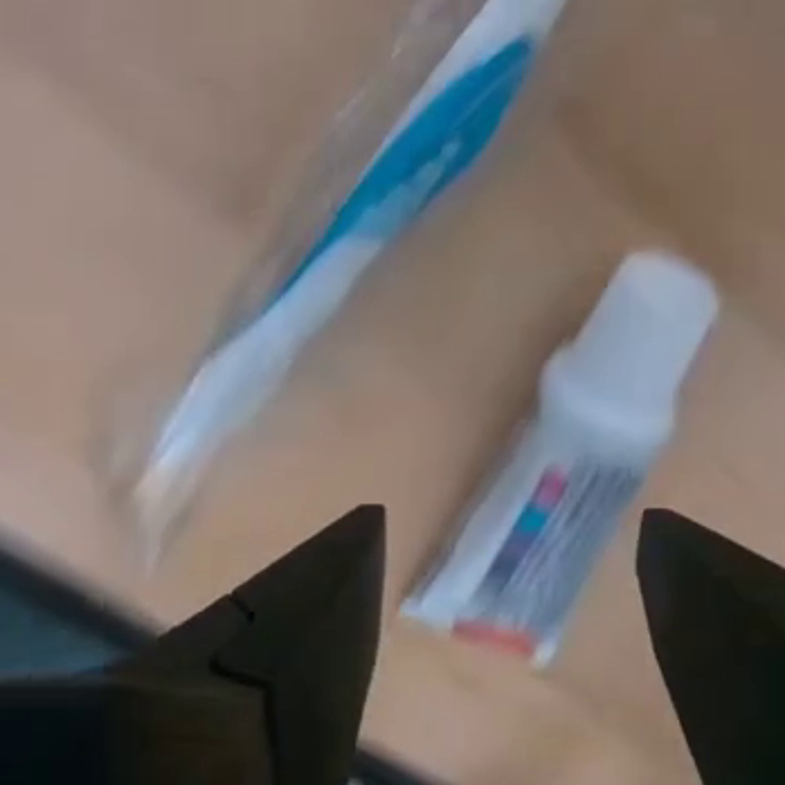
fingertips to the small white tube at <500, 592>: 5 cm
